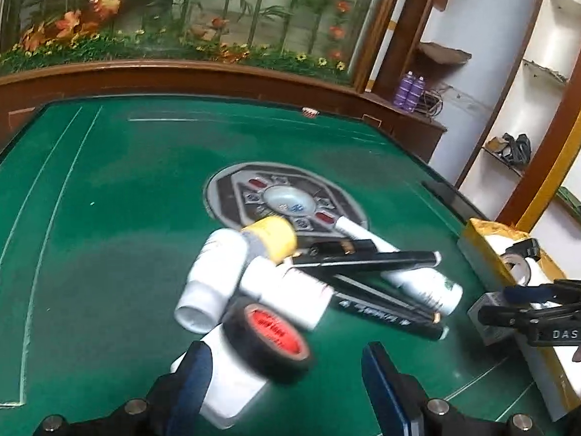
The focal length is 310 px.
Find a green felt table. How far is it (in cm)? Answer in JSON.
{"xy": [80, 246], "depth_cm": 21.8}
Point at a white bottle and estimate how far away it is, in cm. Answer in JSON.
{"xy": [230, 385], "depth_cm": 14.9}
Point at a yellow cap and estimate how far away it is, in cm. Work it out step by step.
Location: (272, 236)
Endpoints: (258, 220), (292, 254)
Size in the image = √((292 - 258)² + (254 - 220)²) = 48 px
Physical size ≈ 3.9 cm
Depth = focal length · physical size / size in the image = 310 · 3.9 / 48 = 25.2 cm
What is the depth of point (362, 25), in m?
1.160
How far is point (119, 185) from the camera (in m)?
0.290
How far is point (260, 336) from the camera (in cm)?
15.9
